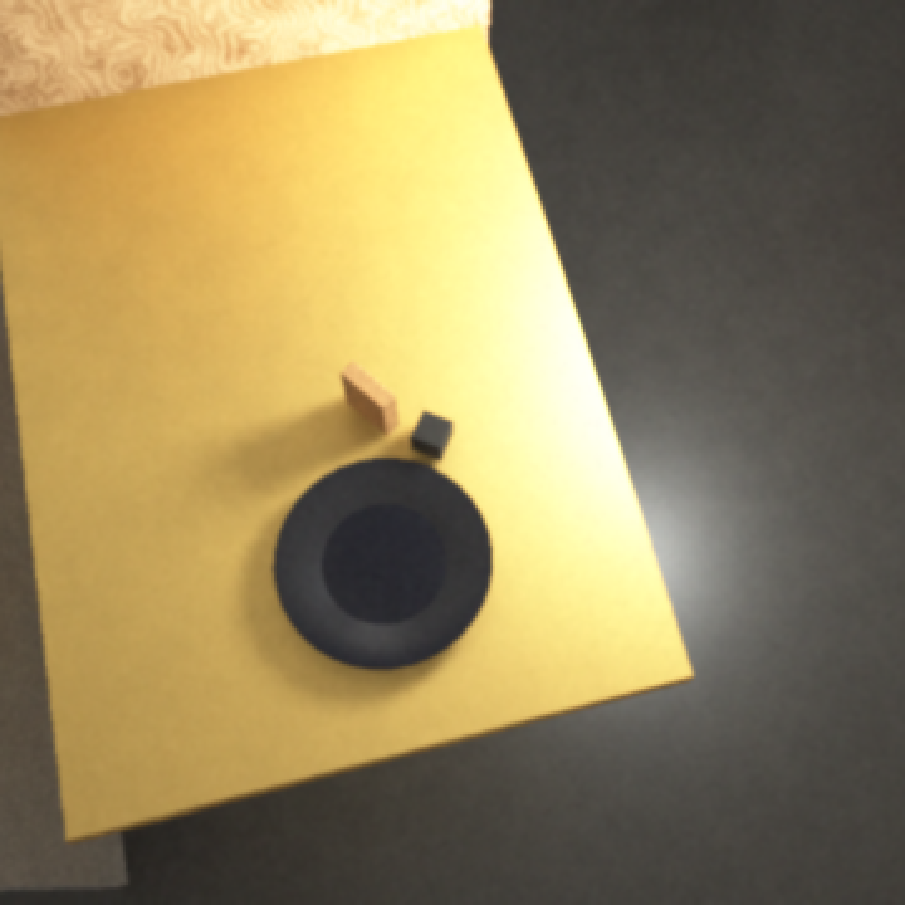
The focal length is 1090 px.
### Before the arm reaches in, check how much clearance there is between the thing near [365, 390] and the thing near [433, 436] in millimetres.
24

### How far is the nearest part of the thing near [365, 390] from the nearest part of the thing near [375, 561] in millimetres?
31

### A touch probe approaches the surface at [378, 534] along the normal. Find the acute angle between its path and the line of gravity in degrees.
0

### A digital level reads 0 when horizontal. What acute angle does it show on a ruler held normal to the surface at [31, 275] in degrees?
90

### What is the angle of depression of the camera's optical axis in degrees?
69

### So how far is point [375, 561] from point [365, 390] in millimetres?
183

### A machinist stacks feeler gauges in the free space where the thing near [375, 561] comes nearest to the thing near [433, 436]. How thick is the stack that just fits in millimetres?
16

